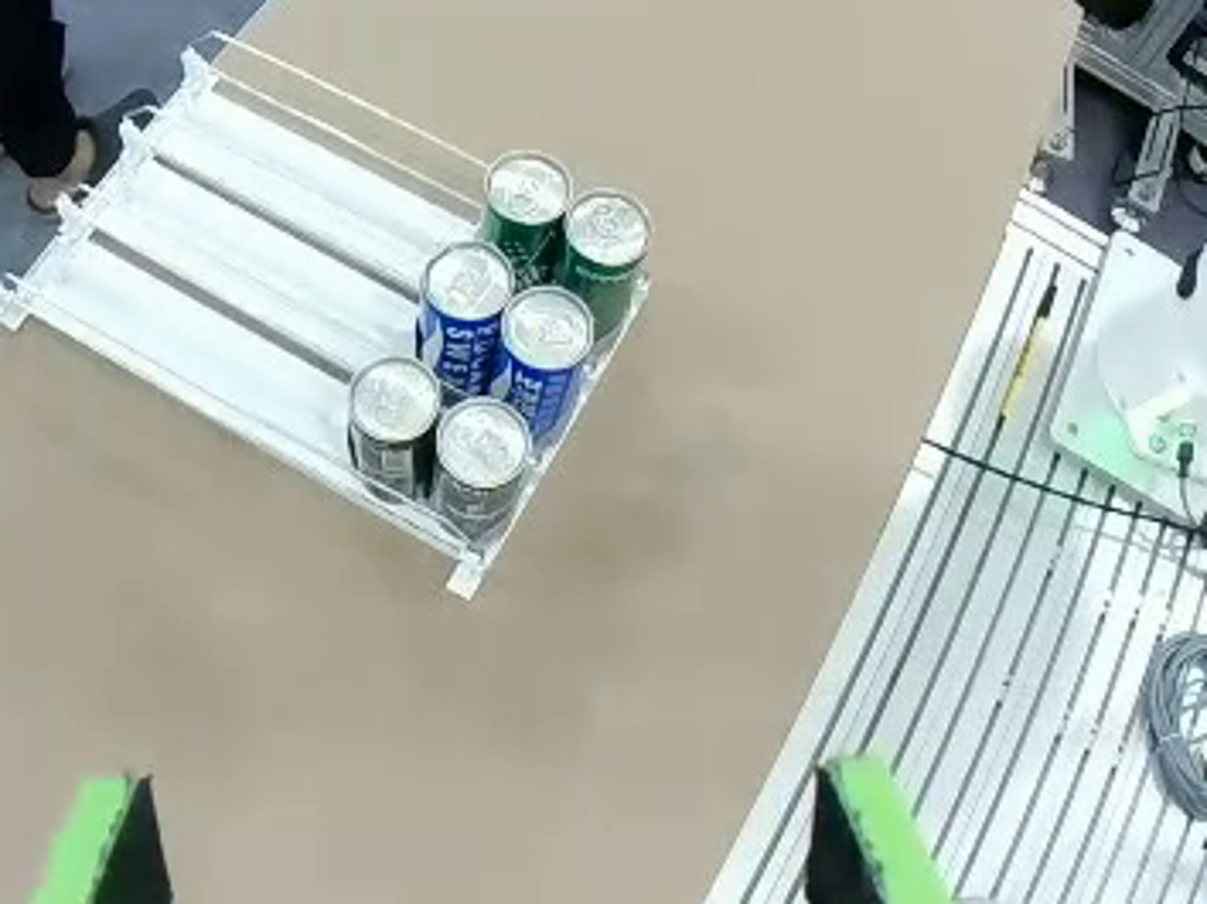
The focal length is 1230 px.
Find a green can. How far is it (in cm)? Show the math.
Location: (608, 226)
Endpoints: (559, 259), (644, 270)
Apparent size = sqrt((644 - 559)**2 + (270 - 259)**2) = 86 px
Physical size ~ 4.9 cm
Depth = focal length * physical size / apparent size = 1230 * 4.9 / 86 = 70.1 cm
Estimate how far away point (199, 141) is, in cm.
86.5
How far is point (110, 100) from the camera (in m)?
1.97
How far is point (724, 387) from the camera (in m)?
0.83
